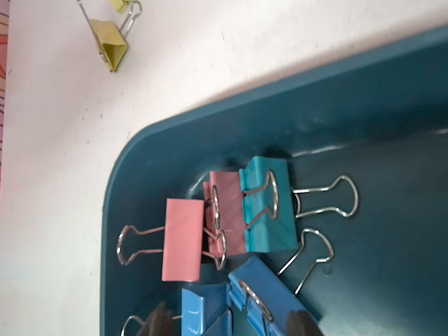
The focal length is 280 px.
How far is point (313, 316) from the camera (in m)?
0.163
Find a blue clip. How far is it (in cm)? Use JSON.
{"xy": [268, 215], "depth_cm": 16.3}
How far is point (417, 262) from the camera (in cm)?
13.9
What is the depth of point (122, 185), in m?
0.186
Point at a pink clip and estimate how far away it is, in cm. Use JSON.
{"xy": [224, 221], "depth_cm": 17.9}
